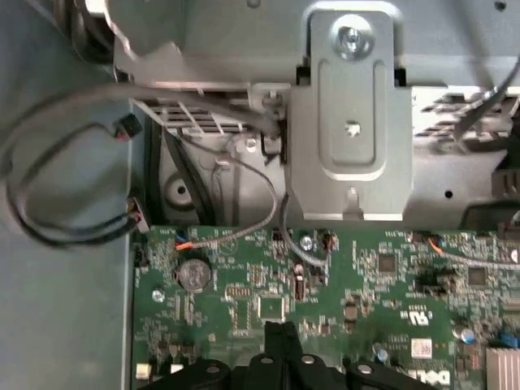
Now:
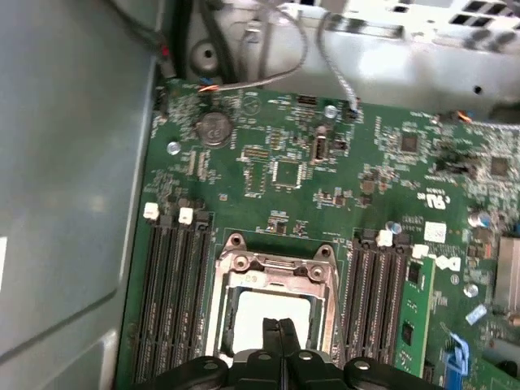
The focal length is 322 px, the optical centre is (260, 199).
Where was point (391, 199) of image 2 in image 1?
[374, 321]
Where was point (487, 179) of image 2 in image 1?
[467, 290]
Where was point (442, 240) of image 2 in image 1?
[429, 356]
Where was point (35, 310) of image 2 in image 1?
out of view
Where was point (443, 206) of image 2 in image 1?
[426, 322]
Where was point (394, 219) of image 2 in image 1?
[380, 341]
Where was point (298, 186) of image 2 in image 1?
[283, 319]
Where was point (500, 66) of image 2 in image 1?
[468, 168]
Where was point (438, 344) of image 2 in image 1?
out of view
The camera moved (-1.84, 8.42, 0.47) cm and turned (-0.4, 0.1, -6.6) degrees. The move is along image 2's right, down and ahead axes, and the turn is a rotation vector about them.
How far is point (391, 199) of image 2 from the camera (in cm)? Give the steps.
In image 1: (374, 321)
Lens distortion: small
Without the rotation = (374, 321) rotated by (0.4, -0.1, 6.6) degrees = (358, 331)
Disparity in y = 331 - 199 = 132 px
Pixels from centre = 331 - 199 = 132 px
Depth = (focal length * move down - pixels from centre * move ahead) / disparity = (322 * 8.42 - 132 * 0.47) / 132 = (2711.24 - 62.04) / 132 = 2649.2 / 132 = 20.1 cm
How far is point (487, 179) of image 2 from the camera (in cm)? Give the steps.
In image 1: (467, 290)
Lens distortion: small
Without the rotation = (467, 290) rotated by (0.4, -0.1, 6.6) degrees = (454, 311)
Disparity in y = 311 - 179 = 132 px
Pixels from centre = 311 - 199 = 112 px
Depth = (focal length * move down - pixels from centre * move ahead) / disparity = (322 * 8.42 - 112 * 0.47) / 132 = (2711.24 - 52.64) / 132 = 2658.6 / 132 = 20.1 cm
